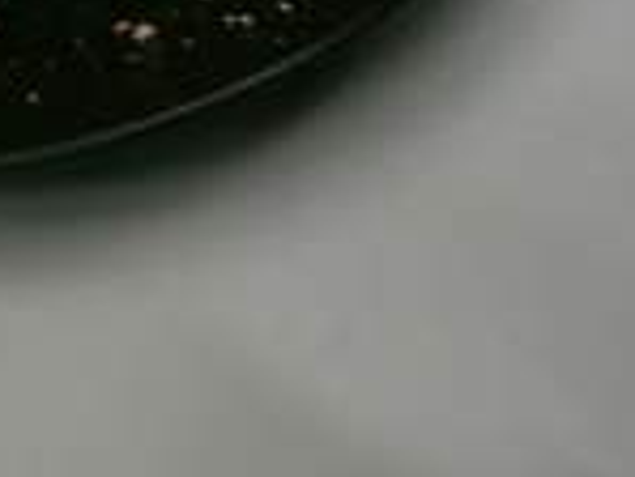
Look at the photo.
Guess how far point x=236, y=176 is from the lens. Around 17 centimeters.
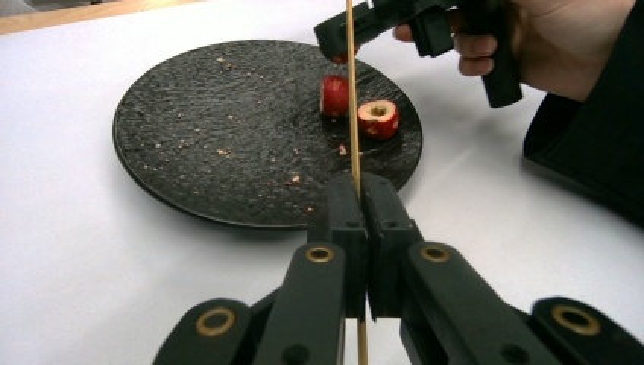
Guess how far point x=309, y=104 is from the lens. Around 26 centimeters.
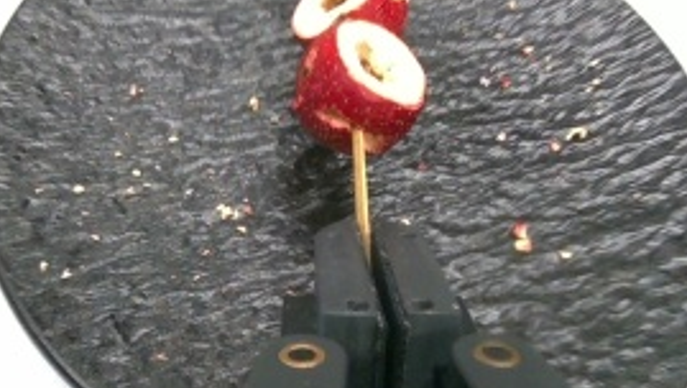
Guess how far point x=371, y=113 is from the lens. Around 11 centimeters.
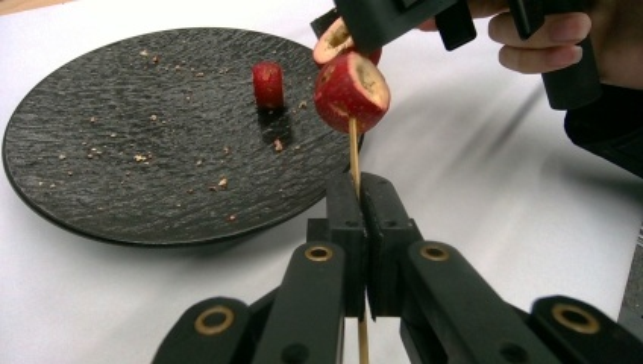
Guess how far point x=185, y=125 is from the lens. Around 22 centimeters.
